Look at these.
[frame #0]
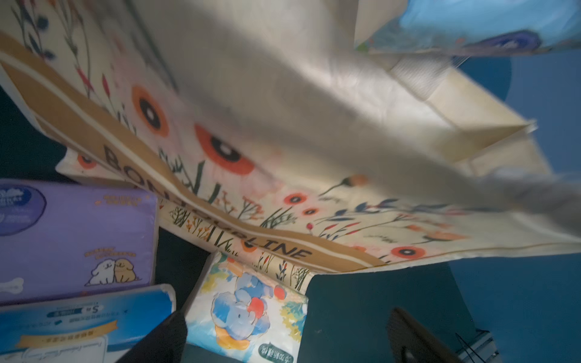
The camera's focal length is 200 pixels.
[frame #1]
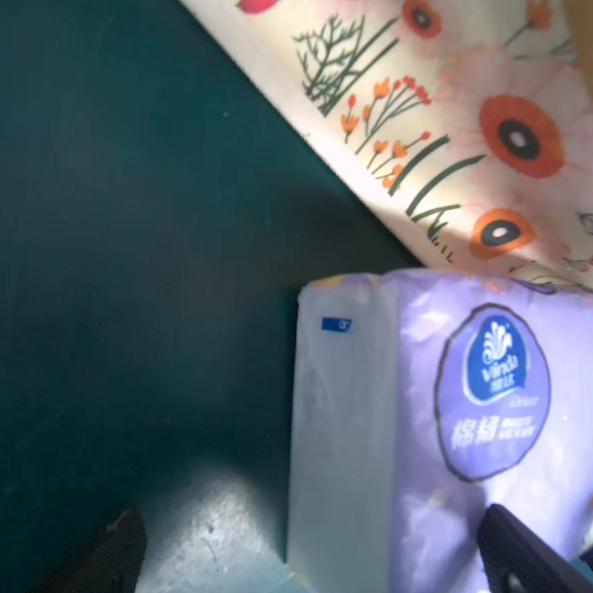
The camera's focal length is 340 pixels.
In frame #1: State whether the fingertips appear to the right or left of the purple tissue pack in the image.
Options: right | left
left
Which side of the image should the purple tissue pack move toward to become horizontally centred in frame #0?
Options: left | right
right
